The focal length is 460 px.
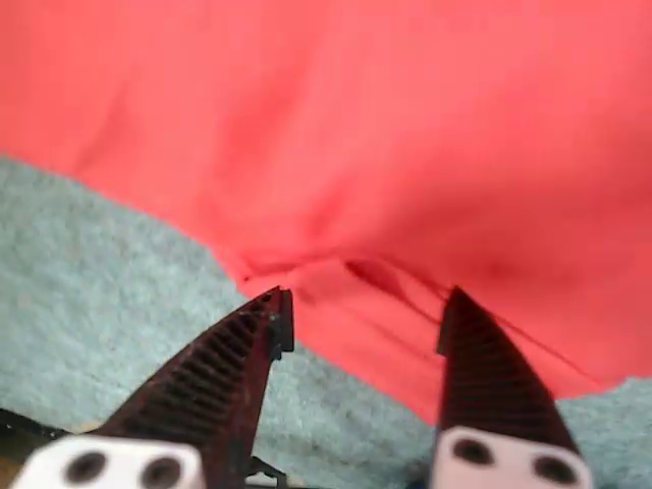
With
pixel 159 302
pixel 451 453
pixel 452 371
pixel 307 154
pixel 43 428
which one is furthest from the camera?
pixel 43 428

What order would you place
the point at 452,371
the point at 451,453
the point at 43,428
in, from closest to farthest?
1. the point at 451,453
2. the point at 452,371
3. the point at 43,428

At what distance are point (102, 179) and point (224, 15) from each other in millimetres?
63

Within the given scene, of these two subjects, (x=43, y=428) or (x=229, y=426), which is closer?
(x=229, y=426)

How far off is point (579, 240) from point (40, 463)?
0.143m

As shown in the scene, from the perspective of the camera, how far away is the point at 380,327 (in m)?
0.164

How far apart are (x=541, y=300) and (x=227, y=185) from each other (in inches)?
4.21

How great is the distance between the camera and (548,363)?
15.9 centimetres

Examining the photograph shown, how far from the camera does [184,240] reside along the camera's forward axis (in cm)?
15.1

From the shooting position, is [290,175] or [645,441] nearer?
[290,175]

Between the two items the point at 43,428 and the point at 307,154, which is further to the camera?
the point at 43,428

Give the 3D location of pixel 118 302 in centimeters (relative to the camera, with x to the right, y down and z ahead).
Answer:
(-7.3, 2.3, 16.9)

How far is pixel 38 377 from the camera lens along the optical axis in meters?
0.198

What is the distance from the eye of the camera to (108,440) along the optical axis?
0.252ft

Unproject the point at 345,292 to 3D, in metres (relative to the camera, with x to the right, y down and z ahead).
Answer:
(0.009, 0.018, 0.156)

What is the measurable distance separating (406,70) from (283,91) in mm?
33

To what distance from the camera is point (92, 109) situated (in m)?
0.129

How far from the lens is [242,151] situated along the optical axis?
0.135 metres

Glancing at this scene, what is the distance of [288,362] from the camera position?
183 mm

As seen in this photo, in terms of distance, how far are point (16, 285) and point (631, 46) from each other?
0.662 feet

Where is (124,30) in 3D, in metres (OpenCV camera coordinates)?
(-0.049, -0.052, 0.116)

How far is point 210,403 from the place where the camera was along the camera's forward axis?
88 millimetres

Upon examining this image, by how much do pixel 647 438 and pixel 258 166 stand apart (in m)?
0.199
